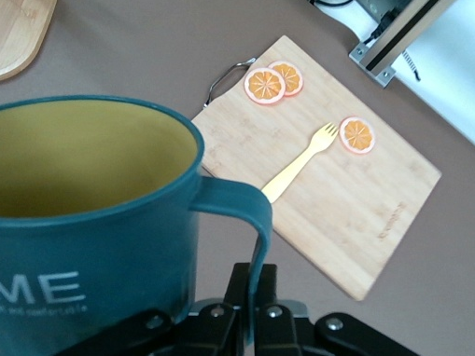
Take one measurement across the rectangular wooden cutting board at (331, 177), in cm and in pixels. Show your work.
Real size ≈ 32.2 cm
Opposite edges: (231, 88), (400, 239)
Apparent size = √((400 − 231)² + (239 − 88)²) = 227 px
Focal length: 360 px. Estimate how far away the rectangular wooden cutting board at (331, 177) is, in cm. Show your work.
Distance from the camera = focal length × real size / apparent size = 360 × 32.2 / 227 = 51.1 cm
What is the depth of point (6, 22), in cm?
46.4
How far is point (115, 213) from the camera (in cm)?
9.2
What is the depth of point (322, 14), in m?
0.61
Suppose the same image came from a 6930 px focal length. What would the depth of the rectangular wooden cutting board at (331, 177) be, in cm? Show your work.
Distance from the camera = focal length × real size / apparent size = 6930 × 32.2 / 227 = 983.0 cm
